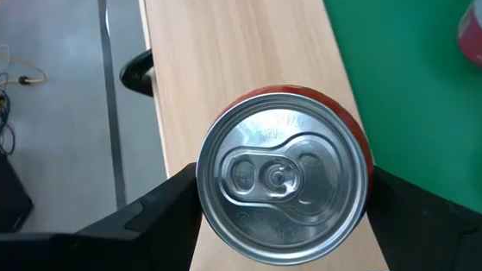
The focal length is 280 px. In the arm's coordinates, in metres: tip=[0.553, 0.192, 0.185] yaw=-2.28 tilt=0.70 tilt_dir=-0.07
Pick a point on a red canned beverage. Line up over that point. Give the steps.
Red canned beverage: pixel (281, 177)
Where the gripper would land: (284, 176)
Error right in the image ≈ 0.008 m
Error up in the image ≈ -0.001 m
Image right, in the arm's axes = (cos(yaw), sin(yaw)) = (cos(-2.28), sin(-2.28)) = (-0.651, -0.759)
Image up, in the arm's axes = (-sin(yaw), cos(yaw)) = (0.759, -0.651)
Move = error right × image right + error up × image up = 0.008 × (-0.651, -0.759) + (-0.001) × (0.759, -0.651) = (-0.006, -0.005) m
New position = tip + move = (0.553, 0.192) + (-0.006, -0.005) = (0.547, 0.187) m
Length of the move = √((-0.006)² + (-0.005)²) = 0.008 m
Lined up to begin with (within 0.02 m)? 0.008 < 0.02, so yes
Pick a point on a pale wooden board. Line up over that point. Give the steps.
Pale wooden board: pixel (230, 47)
Where the gripper would land: (284, 176)
Error right in the image ≈ -0.101 m
Error up in the image ≈ 0.132 m
Image right, in the arm's axes = (cos(yaw), sin(yaw)) = (cos(-2.28), sin(-2.28)) = (-0.651, -0.759)
Image up, in the arm's axes = (-sin(yaw), cos(yaw)) = (0.759, -0.651)
Move = error right × image right + error up × image up = -0.101 × (-0.651, -0.759) + 0.132 × (0.759, -0.651) = (0.166, -0.009) m
New position = tip + move = (0.553, 0.192) + (0.166, -0.009) = (0.719, 0.183) m
Length of the move = √(0.166² + (-0.009)²) = 0.166 m
Lined up to begin with (within 0.02 m)? 0.166 ≥ 0.02, so no
